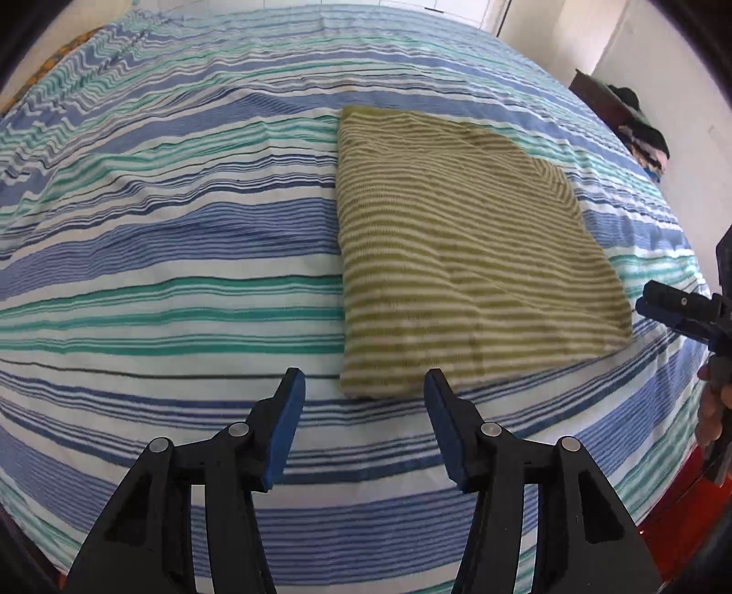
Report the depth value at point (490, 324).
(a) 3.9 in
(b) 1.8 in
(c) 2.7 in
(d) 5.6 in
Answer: d
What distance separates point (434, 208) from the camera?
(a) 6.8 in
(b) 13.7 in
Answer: a
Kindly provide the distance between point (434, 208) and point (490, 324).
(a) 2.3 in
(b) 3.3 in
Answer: b
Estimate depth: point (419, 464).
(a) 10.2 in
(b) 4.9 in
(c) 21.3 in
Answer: b
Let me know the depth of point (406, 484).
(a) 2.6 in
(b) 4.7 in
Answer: b
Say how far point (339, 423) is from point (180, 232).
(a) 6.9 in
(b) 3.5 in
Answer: a
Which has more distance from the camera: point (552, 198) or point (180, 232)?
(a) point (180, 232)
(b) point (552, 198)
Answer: b
